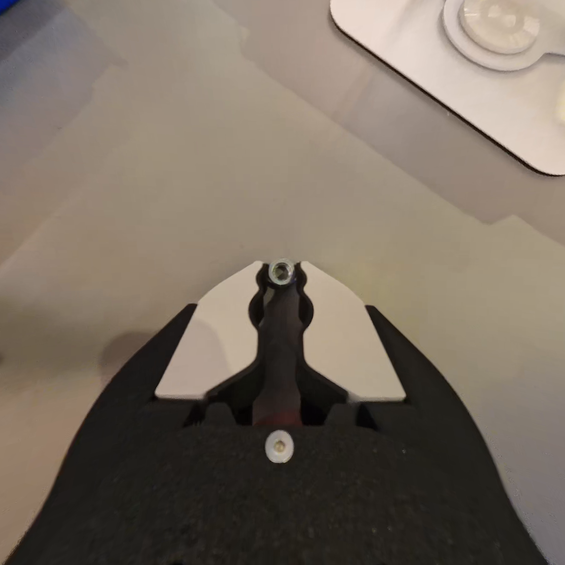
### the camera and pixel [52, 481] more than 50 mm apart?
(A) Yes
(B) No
A

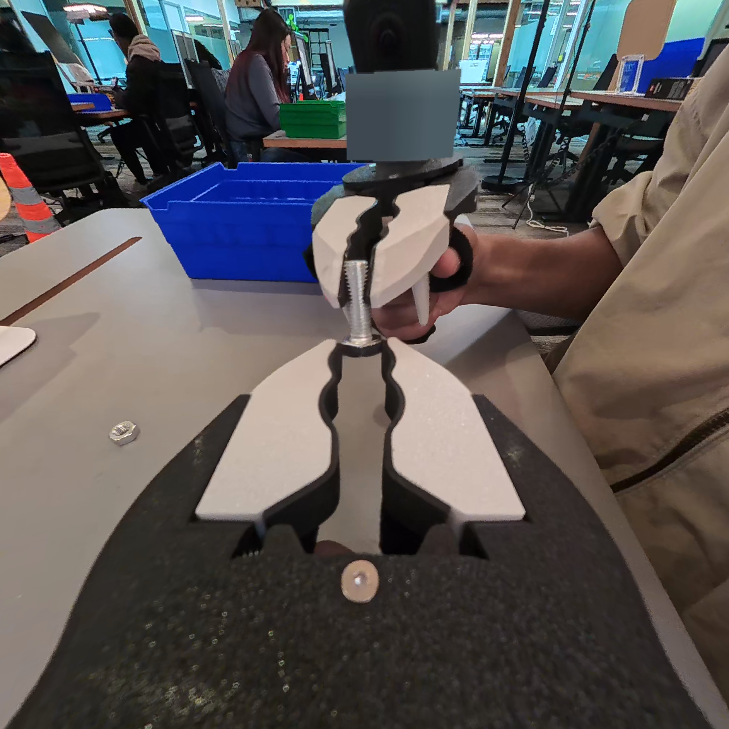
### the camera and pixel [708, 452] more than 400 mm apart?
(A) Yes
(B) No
B

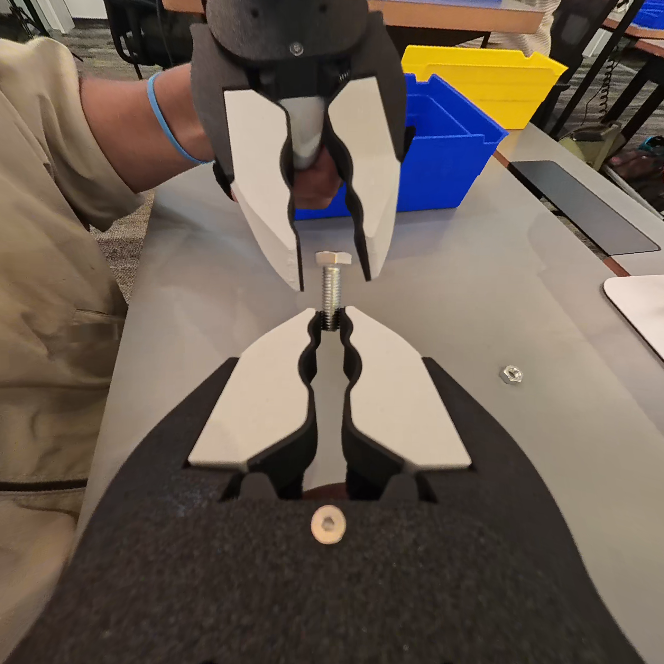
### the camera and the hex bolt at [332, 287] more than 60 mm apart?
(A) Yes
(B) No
A

